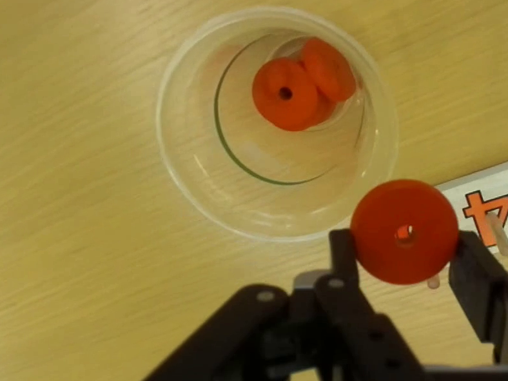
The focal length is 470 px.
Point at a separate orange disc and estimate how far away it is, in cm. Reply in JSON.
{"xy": [403, 218], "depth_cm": 15.7}
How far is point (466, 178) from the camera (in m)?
0.290
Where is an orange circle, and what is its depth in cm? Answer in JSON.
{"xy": [286, 95], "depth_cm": 25.5}
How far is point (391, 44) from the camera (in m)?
0.265
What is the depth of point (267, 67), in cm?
24.8
